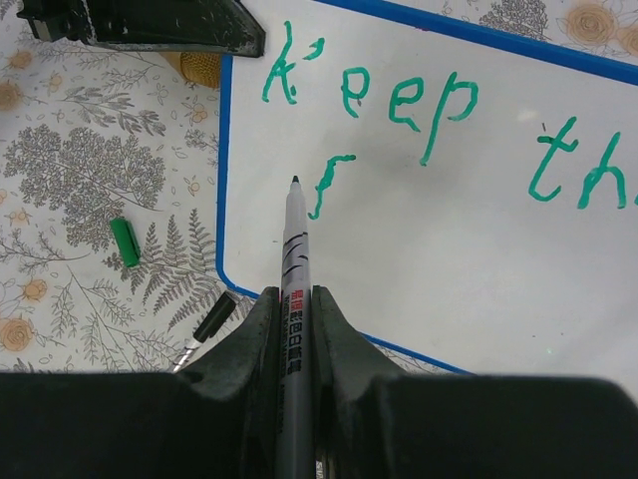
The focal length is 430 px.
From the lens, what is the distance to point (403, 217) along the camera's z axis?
0.25 meters

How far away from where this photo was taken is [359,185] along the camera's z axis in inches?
9.51

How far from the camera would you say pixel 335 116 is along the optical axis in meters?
0.22

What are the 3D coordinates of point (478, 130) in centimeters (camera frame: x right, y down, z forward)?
(7.5, -5.1, 20.7)

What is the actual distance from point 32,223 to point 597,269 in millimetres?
418

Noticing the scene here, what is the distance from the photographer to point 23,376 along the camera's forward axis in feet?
0.11

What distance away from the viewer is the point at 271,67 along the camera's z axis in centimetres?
21.5

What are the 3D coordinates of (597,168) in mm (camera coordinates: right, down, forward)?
(127, -32, 202)

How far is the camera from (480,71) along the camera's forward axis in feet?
0.63

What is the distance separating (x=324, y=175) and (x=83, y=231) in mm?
236

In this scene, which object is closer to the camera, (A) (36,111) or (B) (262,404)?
(B) (262,404)

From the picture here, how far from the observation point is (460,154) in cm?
21.7

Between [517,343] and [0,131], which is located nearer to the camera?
[517,343]

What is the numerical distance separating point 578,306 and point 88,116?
40.6 cm

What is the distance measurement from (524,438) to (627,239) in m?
0.23

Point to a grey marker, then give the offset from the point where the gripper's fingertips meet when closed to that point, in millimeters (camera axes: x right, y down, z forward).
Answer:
(294, 270), offset (-1, -9, 0)

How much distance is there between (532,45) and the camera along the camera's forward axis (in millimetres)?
180

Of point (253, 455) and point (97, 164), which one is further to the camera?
point (97, 164)
